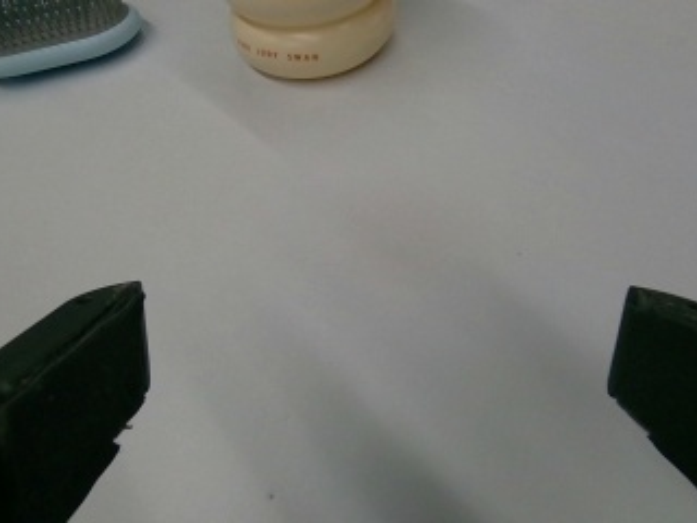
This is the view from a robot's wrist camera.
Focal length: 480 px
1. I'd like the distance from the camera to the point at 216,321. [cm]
19.5 cm.
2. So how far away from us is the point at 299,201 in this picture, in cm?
22.9 cm.
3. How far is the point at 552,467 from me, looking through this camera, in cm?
15.2 cm.
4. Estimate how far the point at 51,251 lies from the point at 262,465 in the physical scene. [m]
0.153 m.
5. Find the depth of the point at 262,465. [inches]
6.3 in.
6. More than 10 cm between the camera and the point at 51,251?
Yes.
